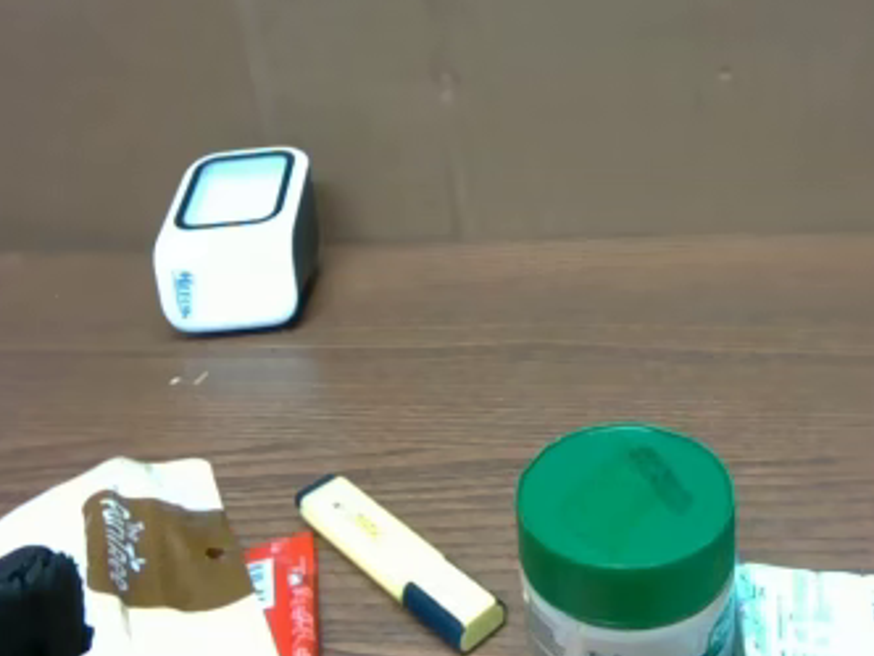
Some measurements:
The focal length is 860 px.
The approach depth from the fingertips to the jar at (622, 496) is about 13.1 cm.
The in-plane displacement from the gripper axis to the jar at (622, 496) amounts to 3.7 cm right and 9.1 cm down.
